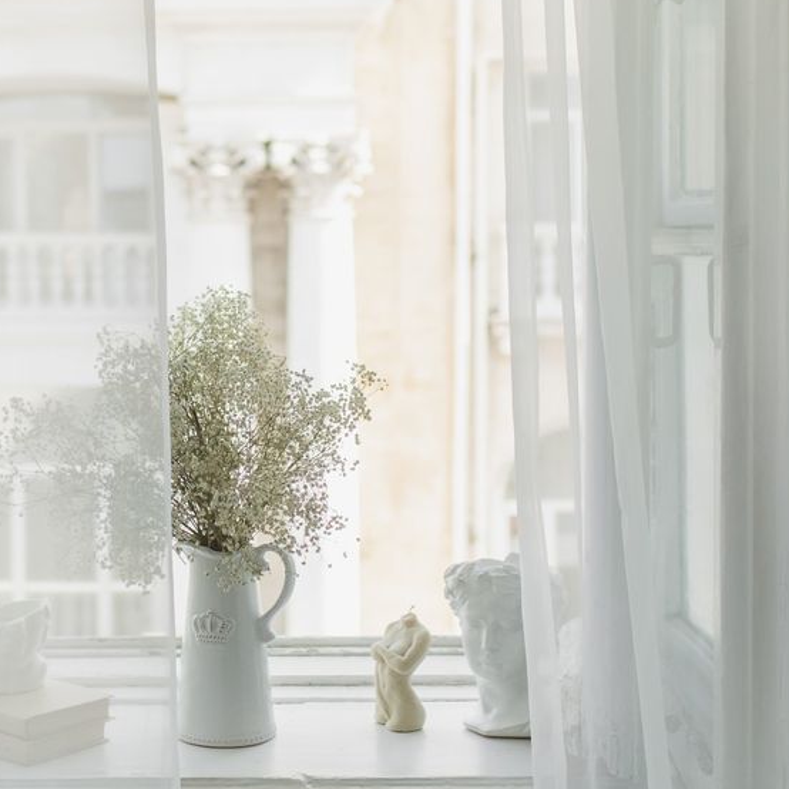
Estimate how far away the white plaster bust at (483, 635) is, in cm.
122.7
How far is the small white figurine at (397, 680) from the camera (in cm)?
126.2
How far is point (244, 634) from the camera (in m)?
1.212
